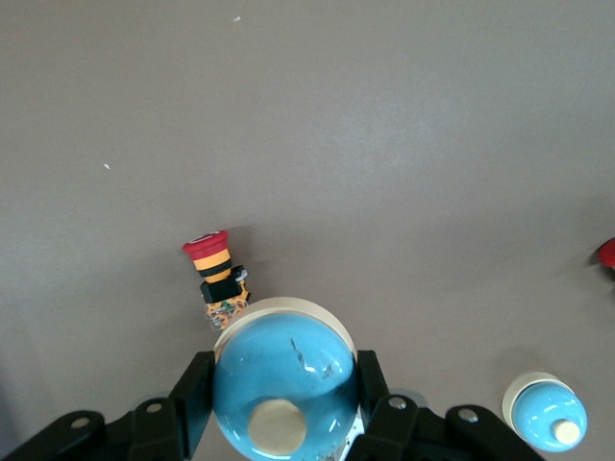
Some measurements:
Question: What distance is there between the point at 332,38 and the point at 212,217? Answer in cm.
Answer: 18.3

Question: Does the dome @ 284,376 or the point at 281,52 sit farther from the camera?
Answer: point at 281,52

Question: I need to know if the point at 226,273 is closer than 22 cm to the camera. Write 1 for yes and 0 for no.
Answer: 0

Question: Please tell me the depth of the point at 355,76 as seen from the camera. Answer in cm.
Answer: 31.5

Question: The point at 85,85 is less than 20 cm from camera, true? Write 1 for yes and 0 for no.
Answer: 0

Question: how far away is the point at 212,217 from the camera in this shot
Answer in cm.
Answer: 32.5

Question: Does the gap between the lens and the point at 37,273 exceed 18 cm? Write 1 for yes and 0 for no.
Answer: 1

